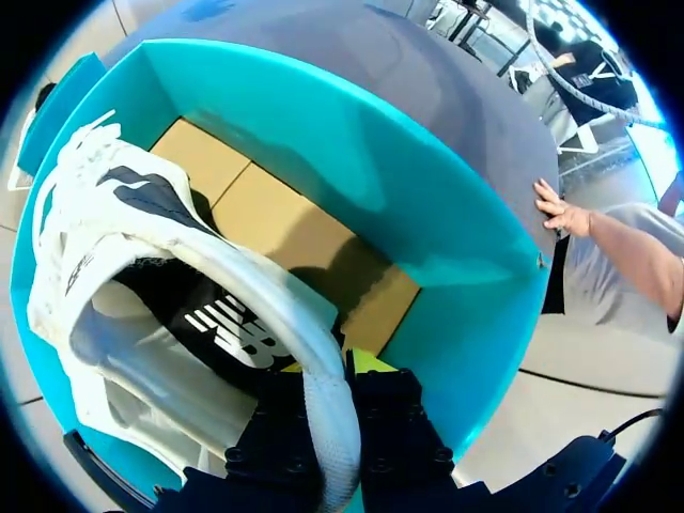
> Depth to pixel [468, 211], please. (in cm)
About 9.4 cm.
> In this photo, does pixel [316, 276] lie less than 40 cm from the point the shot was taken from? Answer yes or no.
Yes.
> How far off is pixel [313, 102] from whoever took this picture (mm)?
90 mm from the camera.
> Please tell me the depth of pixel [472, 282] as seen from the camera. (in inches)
Depth: 5.5 in.
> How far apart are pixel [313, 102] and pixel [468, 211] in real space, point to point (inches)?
Around 3.6 in, point to point.
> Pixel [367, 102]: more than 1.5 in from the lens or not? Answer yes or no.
Yes.
